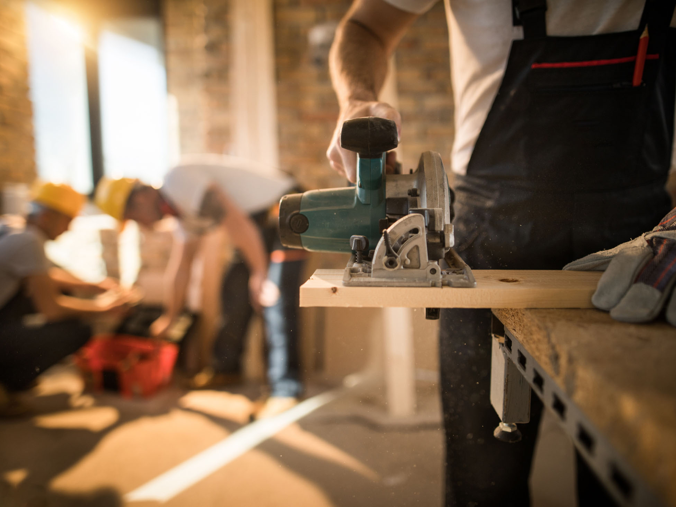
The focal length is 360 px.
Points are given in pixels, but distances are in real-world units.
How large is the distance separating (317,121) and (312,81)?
0.23 metres

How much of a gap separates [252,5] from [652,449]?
2.38 metres

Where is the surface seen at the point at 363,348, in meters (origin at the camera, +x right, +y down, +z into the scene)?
(0.15, 0.57, 2.19)

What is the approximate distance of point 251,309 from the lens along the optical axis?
2.45 m

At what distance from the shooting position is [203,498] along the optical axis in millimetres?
1545

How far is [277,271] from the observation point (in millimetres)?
2279

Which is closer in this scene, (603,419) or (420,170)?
(603,419)

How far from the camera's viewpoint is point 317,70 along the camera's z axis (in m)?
2.13

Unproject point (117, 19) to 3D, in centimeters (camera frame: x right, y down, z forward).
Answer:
(-197, -210, 336)

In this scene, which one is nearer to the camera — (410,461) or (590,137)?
(590,137)

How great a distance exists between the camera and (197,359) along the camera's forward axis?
2.56 metres

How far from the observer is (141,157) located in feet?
10.9

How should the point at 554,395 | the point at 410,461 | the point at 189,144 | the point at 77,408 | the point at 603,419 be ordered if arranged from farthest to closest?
the point at 189,144, the point at 77,408, the point at 410,461, the point at 554,395, the point at 603,419

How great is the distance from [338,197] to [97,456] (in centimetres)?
193

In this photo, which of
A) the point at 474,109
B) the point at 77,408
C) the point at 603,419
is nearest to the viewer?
the point at 603,419

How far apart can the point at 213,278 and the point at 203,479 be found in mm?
1213

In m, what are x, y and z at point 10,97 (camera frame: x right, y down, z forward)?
(-2.31, -1.10, 2.68)

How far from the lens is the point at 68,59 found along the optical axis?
122 inches

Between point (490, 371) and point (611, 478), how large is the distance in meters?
0.54

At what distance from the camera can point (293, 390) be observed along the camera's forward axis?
2191 mm

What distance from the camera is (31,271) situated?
6.74ft

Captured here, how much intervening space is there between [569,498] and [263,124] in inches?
93.6

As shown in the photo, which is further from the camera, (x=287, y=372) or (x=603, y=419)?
(x=287, y=372)
